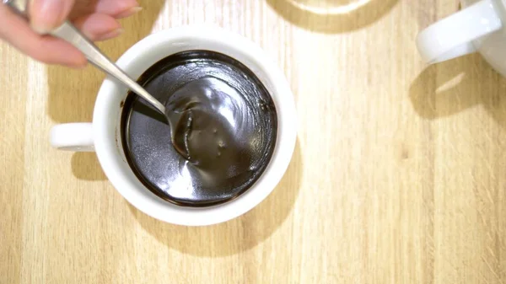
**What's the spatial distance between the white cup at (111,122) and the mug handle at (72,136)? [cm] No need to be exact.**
2cm

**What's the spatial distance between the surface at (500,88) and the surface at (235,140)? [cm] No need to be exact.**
15cm

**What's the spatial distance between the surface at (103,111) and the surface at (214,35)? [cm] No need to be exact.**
7cm

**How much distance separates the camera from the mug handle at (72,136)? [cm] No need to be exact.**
34cm

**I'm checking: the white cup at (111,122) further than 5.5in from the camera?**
yes

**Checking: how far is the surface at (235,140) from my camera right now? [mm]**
372mm

